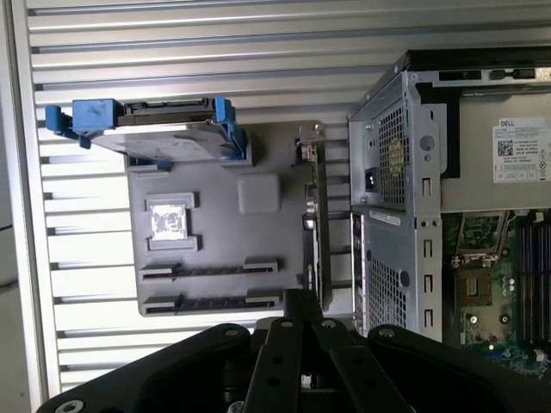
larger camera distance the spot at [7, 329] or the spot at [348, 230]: The spot at [7, 329].
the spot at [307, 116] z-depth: 37 cm.
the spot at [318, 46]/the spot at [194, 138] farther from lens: The spot at [318, 46].
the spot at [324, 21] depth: 37 cm.
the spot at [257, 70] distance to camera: 37 cm.
